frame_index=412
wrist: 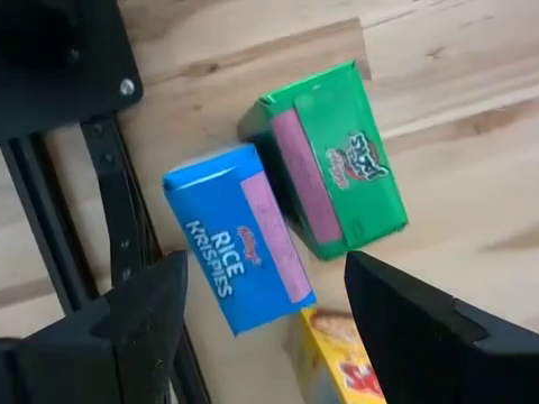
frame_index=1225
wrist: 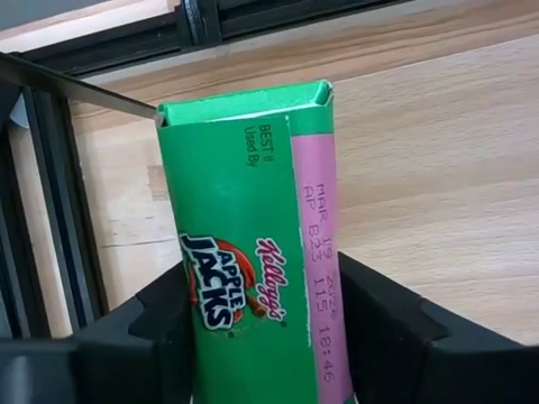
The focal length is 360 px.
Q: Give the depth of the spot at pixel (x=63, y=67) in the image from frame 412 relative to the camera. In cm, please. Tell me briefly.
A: Maybe 20.8 cm.
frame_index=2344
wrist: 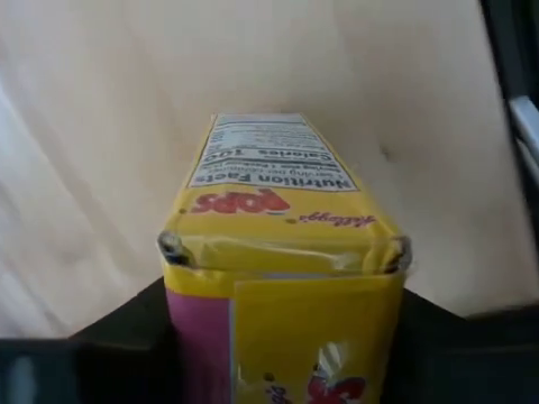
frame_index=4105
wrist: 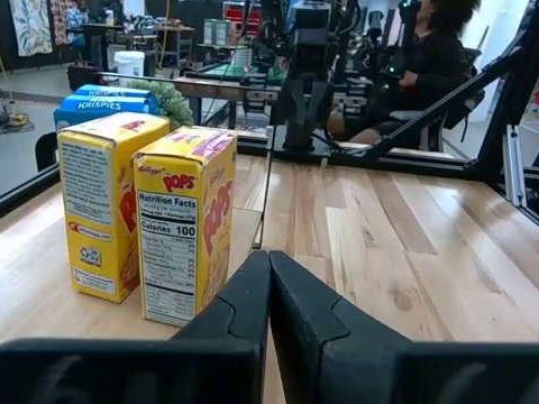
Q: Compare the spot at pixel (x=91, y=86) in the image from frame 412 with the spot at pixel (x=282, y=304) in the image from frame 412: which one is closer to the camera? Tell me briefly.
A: The spot at pixel (x=282, y=304) in the image from frame 412 is closer.
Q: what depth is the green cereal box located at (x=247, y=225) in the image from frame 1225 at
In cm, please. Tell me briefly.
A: Looks like 7.1 cm.
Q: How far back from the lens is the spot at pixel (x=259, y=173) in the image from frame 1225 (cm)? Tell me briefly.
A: 6.9 cm.
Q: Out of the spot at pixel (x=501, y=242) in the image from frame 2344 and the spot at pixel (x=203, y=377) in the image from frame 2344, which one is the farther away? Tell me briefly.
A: The spot at pixel (x=501, y=242) in the image from frame 2344, by depth.
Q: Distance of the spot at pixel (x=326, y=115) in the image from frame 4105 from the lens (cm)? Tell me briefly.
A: Roughly 53.9 cm from the viewpoint.
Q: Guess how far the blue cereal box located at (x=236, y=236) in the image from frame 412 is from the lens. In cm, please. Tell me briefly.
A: Maybe 13.2 cm.
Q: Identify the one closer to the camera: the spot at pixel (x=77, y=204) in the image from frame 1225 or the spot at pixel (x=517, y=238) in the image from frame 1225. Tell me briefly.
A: The spot at pixel (x=517, y=238) in the image from frame 1225 is closest.
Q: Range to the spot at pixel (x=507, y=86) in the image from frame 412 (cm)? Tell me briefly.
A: About 28.3 cm.
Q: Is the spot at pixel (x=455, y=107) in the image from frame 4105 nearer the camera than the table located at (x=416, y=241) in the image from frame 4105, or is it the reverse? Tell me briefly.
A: That's the table located at (x=416, y=241) in the image from frame 4105.
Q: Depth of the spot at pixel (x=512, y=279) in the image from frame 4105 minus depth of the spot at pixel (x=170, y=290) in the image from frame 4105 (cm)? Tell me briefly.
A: 17.5 cm more distance.
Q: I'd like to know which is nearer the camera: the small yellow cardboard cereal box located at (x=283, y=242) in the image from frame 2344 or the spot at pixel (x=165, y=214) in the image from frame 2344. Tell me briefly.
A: the small yellow cardboard cereal box located at (x=283, y=242) in the image from frame 2344
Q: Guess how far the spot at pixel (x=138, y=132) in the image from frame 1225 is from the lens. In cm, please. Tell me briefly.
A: Estimated at 23.7 cm.
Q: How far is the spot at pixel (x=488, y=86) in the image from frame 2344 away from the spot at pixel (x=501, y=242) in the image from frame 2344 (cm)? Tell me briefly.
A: roughly 7.9 cm
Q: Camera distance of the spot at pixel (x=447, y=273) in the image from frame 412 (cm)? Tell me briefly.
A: Somewhere near 29.7 cm.
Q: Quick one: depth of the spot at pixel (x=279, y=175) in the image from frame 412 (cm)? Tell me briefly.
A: Roughly 15.4 cm from the viewpoint.
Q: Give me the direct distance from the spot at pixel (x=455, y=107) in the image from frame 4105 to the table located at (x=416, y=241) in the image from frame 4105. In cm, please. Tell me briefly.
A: I get 33.6 cm.
